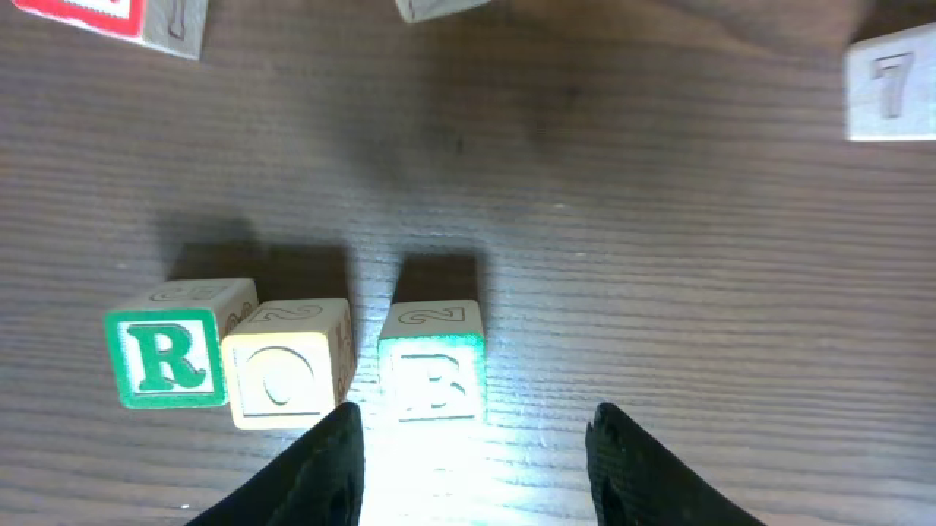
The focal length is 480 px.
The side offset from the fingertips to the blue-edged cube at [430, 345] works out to 0.4 inches to the left.
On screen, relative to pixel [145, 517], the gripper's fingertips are higher.
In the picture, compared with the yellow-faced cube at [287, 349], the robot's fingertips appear lower.
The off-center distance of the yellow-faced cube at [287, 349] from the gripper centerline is 1.9 inches to the left.
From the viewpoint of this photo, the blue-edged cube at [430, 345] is 5.2 inches away.
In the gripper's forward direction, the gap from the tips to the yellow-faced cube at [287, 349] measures 1.4 inches.
